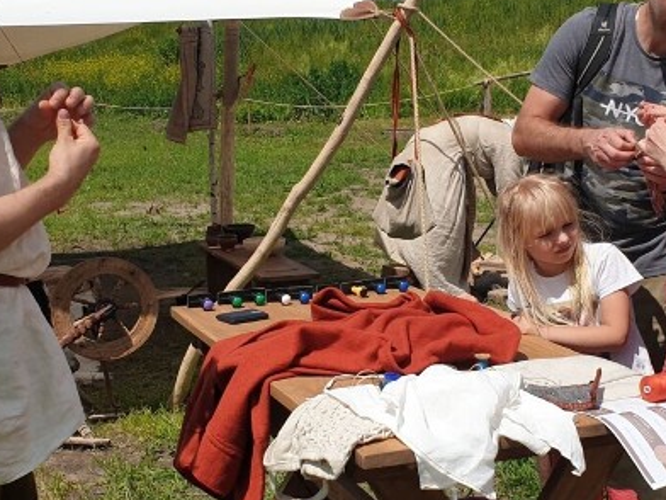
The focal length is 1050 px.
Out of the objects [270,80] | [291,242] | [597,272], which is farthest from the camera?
[270,80]

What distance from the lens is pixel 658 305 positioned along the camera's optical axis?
3.39m

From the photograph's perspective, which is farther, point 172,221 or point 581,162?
point 172,221

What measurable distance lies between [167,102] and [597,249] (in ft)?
62.4

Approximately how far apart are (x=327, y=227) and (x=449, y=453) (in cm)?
870

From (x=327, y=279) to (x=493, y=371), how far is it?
219 inches

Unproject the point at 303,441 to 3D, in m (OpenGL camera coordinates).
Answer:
(-0.05, -0.36, -1.97)

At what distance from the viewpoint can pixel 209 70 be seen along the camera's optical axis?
7721 mm

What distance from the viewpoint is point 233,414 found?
2.28 metres

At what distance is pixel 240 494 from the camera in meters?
2.39

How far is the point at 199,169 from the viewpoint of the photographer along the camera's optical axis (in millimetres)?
14639

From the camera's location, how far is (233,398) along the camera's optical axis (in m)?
2.29

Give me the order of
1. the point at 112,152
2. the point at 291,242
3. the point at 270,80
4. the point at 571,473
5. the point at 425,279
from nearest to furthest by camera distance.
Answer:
the point at 571,473 → the point at 425,279 → the point at 291,242 → the point at 112,152 → the point at 270,80

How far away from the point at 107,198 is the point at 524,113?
9728 mm

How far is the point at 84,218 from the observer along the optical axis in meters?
11.2

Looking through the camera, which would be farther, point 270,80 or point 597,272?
point 270,80

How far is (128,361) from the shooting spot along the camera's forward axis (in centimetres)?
643

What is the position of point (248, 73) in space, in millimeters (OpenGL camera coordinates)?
(-607, 1278, -7725)

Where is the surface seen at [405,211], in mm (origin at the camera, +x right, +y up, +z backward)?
(383, 201, -5553)

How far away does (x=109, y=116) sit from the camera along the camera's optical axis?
20441 millimetres

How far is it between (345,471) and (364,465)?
76 millimetres

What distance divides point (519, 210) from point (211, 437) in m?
1.32

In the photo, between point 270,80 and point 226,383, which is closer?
point 226,383
